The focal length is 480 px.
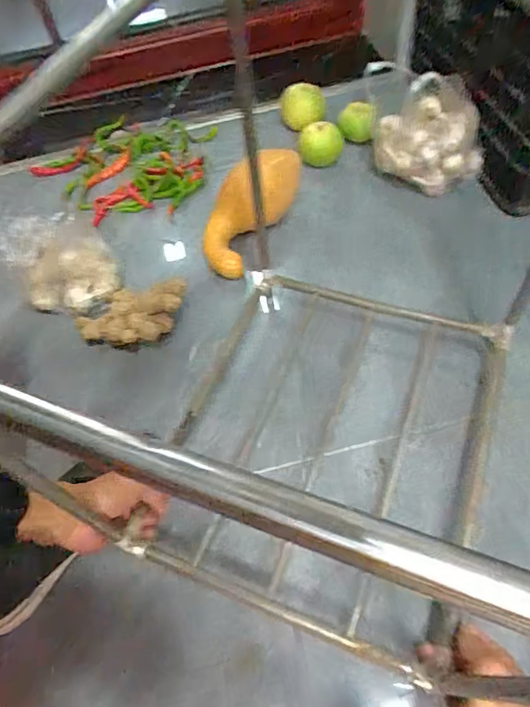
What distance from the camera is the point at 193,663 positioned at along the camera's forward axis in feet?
1.710

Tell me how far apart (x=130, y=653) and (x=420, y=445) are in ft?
1.360

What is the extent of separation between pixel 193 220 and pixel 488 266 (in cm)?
52.9

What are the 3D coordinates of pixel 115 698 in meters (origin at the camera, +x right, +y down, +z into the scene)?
(-0.160, 0.368, 0.518)

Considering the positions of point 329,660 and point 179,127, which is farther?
point 179,127

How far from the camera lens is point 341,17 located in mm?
1091

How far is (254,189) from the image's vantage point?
2.689 feet

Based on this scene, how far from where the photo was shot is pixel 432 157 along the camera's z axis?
80.8 centimetres

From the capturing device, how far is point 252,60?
1.240 meters

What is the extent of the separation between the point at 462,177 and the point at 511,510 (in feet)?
1.881

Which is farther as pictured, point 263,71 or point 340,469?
point 263,71

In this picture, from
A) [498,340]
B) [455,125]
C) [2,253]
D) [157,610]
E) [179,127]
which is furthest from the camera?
[179,127]

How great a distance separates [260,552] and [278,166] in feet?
1.912

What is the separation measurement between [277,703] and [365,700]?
89 millimetres

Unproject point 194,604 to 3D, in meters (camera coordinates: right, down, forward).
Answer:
(-0.080, 0.286, 0.553)

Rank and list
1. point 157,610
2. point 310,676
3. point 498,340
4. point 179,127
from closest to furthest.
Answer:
point 310,676, point 157,610, point 498,340, point 179,127

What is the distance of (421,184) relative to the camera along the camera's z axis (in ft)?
2.804

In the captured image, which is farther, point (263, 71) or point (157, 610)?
point (263, 71)

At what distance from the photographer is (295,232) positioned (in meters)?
0.903

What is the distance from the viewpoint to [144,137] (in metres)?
1.029

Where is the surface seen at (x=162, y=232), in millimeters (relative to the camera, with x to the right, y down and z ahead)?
(-192, -227, 905)

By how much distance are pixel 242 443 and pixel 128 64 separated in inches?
39.74

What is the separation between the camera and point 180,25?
1085mm
